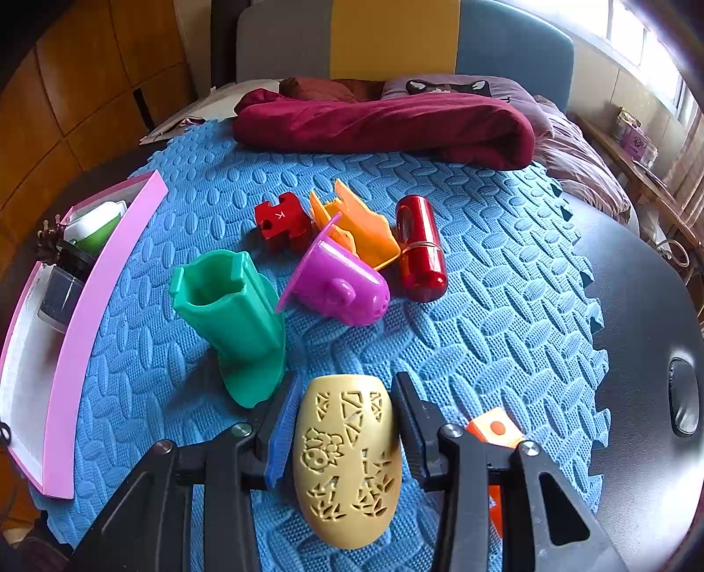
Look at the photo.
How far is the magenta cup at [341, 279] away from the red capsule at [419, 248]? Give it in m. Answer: About 0.051 m
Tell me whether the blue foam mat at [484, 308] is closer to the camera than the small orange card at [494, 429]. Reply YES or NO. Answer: NO
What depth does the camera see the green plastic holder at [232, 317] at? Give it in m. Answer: About 0.095 m
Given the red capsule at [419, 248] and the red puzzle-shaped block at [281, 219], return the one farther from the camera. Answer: The red puzzle-shaped block
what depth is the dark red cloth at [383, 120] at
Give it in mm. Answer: About 203 mm
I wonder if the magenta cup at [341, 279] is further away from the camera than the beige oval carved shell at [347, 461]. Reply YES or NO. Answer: YES
